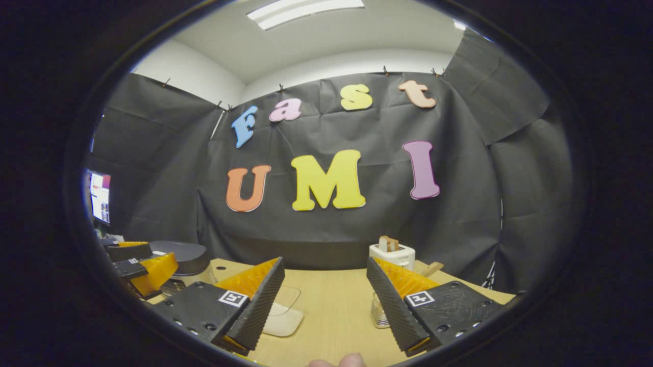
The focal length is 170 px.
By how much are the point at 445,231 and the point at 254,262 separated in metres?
1.024

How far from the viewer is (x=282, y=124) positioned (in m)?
0.938

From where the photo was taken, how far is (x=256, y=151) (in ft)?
3.125

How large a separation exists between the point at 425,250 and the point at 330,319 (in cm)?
57.8

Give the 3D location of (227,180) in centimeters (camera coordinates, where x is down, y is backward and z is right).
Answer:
(-14.1, -98.4, -64.1)

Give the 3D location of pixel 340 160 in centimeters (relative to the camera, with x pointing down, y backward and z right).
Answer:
(-20.8, -78.8, 7.8)

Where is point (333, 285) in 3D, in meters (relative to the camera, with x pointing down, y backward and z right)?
(0.389, -0.579, 0.038)

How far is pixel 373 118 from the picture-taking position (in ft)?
2.587

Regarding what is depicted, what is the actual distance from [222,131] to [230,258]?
1.098 metres

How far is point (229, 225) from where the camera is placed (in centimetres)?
88.5

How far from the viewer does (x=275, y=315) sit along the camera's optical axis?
0.339 meters

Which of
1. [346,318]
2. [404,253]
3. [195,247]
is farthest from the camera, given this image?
[404,253]

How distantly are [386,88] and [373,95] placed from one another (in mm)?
125

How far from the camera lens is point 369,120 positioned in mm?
793

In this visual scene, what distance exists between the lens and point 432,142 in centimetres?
66.0

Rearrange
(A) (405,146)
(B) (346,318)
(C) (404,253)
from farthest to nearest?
(A) (405,146) > (C) (404,253) > (B) (346,318)

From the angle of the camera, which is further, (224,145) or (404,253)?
(224,145)

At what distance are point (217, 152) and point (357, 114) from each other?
1.013 metres

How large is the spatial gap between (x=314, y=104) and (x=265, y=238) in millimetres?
951

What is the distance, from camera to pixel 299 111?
0.925 metres

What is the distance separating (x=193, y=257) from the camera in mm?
298

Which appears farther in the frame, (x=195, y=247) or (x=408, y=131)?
(x=408, y=131)
